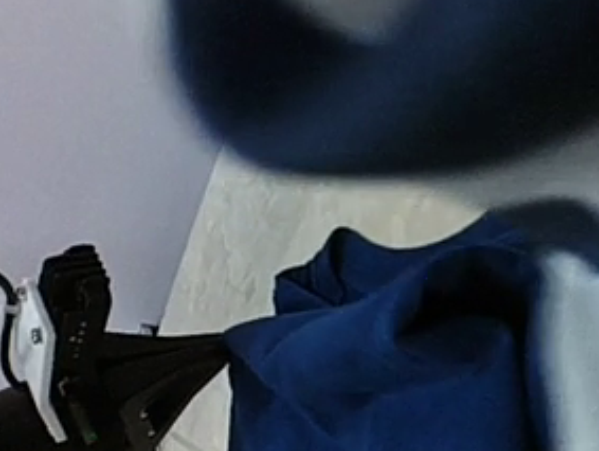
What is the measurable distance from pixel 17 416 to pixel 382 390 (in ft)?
0.644

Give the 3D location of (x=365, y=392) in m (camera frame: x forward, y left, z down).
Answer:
(0.253, -0.023, 0.060)

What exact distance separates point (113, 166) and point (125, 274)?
0.127 metres

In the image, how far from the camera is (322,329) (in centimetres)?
25.5

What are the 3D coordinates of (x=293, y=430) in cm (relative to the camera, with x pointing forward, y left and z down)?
(32.7, 0.4, 9.5)

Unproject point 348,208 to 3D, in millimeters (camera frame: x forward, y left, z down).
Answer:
(383, -26, -9)

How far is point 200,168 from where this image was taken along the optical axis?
695mm

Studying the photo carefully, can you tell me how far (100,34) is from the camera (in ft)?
1.973

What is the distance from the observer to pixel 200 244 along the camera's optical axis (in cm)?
63.3

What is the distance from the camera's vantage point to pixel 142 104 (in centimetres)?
64.7

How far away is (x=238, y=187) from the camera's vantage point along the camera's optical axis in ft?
1.857

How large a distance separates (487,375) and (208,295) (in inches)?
15.87

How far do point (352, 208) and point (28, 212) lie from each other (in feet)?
1.360

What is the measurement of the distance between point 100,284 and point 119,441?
0.084 metres

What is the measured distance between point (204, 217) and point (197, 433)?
0.192 meters

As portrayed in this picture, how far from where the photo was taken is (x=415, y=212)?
1.048ft

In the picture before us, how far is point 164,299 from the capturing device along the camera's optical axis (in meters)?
0.780

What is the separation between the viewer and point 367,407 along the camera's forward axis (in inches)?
10.09
